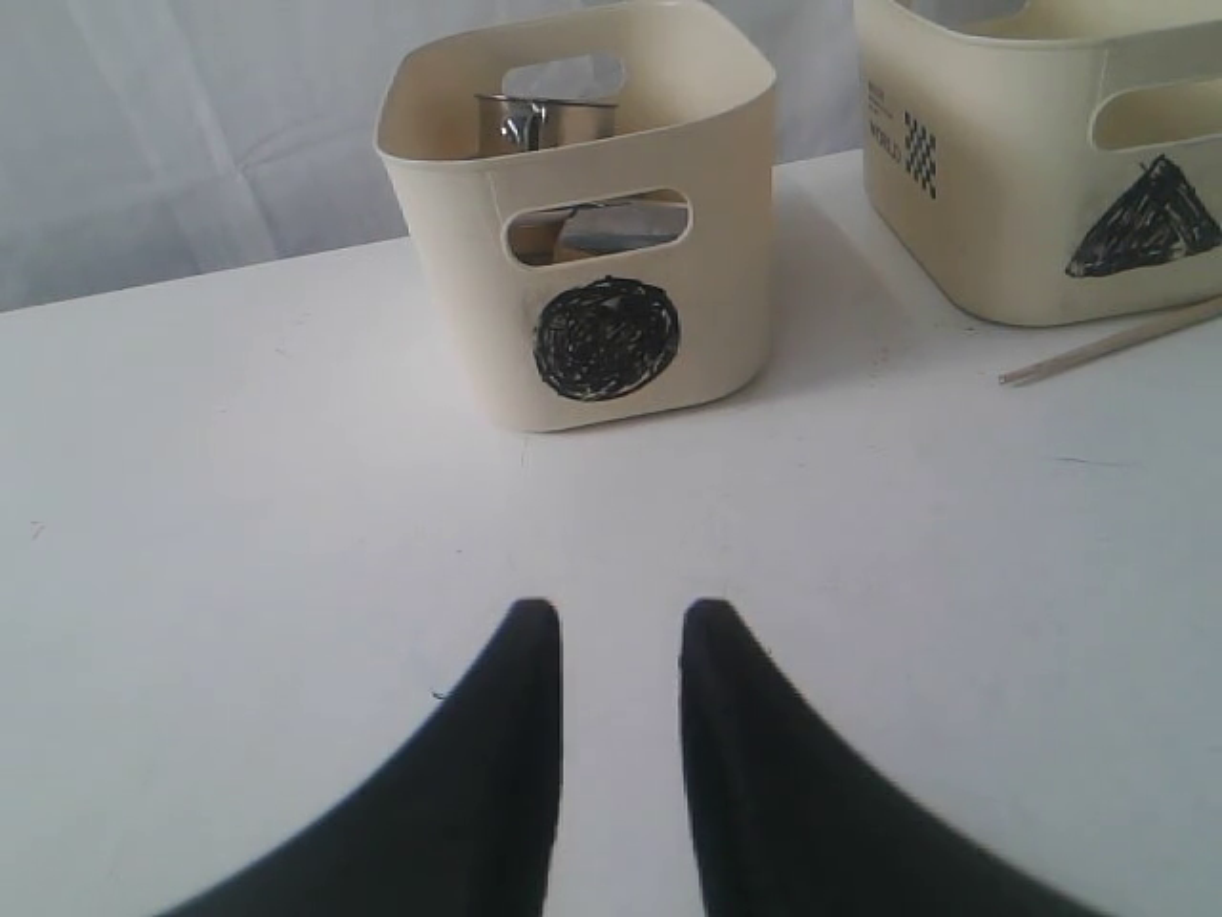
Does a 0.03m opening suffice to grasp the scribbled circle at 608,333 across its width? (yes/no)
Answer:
no
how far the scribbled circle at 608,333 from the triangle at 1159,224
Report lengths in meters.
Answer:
about 0.264m
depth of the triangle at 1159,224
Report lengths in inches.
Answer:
about 17.5in
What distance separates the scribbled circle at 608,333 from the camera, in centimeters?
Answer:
about 43.3cm
